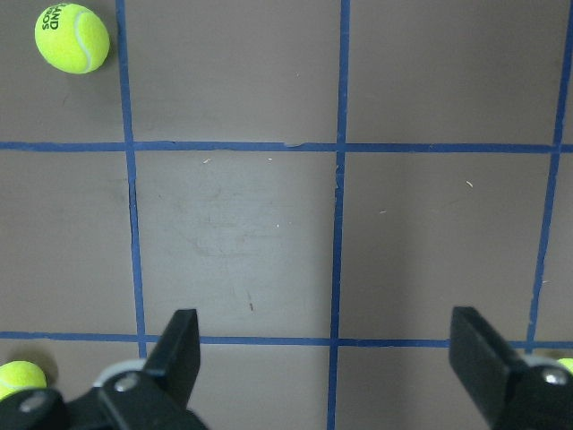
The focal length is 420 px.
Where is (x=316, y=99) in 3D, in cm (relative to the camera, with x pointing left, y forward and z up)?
(-2.5, 46.5, 12.6)

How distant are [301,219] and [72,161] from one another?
0.896 feet

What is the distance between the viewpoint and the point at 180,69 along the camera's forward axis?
462mm

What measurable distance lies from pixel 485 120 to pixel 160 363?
458 millimetres

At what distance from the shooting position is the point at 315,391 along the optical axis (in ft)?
1.767

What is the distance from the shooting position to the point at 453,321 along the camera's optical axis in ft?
0.461

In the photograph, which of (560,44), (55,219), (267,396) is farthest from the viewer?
(267,396)

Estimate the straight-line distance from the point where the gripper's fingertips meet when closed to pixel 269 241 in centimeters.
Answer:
34.3

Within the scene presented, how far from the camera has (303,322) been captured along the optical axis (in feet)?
1.707

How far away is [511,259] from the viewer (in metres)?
0.499

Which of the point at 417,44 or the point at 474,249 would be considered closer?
the point at 417,44

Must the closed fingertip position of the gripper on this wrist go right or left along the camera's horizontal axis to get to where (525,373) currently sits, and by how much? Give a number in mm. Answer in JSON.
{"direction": "right", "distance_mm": 46}

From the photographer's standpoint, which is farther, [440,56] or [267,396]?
[267,396]

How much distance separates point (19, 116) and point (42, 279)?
0.197 meters

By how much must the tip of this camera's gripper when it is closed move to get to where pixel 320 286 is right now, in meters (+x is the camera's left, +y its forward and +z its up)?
(-0.021, 0.351, -0.050)

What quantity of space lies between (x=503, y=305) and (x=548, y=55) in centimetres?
29.0

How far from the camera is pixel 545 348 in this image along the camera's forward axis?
20.51 inches

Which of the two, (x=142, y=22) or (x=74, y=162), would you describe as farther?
(x=74, y=162)

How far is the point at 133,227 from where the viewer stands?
1.638 feet

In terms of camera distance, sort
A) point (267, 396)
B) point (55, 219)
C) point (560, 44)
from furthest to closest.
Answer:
1. point (267, 396)
2. point (55, 219)
3. point (560, 44)

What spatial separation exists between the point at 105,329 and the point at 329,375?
0.290 meters

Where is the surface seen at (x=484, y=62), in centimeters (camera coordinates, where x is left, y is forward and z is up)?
(-20.7, 45.4, 16.5)

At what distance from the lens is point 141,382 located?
10.0 cm

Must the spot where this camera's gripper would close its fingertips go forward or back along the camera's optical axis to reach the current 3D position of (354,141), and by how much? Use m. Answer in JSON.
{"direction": "forward", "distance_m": 0.315}

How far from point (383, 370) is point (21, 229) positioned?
18.78 inches

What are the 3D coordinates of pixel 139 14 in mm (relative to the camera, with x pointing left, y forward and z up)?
(167, 451, 215)

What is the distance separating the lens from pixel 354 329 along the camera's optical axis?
52.1cm
